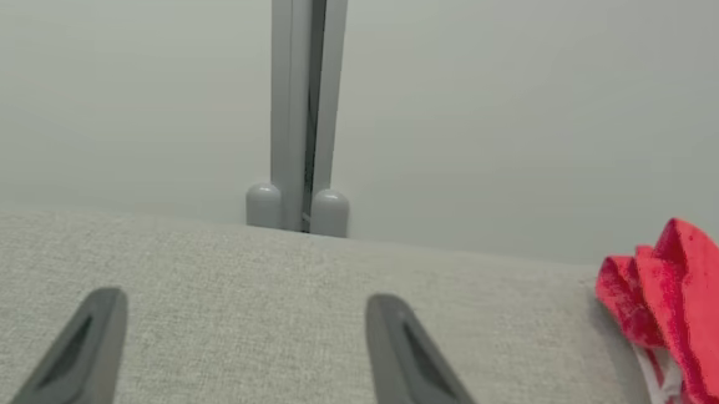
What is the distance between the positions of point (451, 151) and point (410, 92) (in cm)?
6.8

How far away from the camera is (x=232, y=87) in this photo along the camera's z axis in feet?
1.913

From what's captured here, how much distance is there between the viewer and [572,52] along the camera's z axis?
547 millimetres

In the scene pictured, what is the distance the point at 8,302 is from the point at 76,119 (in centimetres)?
39.9

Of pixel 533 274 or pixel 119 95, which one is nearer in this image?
pixel 533 274

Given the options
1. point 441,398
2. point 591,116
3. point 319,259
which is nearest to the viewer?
point 441,398

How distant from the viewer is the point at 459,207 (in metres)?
0.627

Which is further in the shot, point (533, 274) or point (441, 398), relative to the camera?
point (533, 274)

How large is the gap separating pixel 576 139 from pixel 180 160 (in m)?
0.376

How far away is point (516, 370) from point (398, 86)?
35.6 centimetres

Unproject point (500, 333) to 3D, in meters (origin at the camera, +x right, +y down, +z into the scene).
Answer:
(0.063, 0.060, 0.285)

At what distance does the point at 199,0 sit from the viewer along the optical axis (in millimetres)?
546

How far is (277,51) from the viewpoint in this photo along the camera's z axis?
56.6cm

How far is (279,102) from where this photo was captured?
0.590m

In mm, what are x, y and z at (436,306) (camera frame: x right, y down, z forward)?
(36, 50, 300)

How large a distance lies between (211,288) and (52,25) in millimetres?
412

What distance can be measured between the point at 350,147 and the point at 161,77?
0.196 m

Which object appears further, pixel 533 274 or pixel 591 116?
pixel 591 116

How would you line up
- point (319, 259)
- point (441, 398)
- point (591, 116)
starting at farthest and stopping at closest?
point (591, 116) > point (319, 259) > point (441, 398)

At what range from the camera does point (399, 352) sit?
0.301 ft

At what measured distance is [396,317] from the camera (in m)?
0.099

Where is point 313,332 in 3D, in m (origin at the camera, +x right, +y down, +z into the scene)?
(-0.021, 0.058, 0.267)

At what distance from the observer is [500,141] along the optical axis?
58.9 centimetres
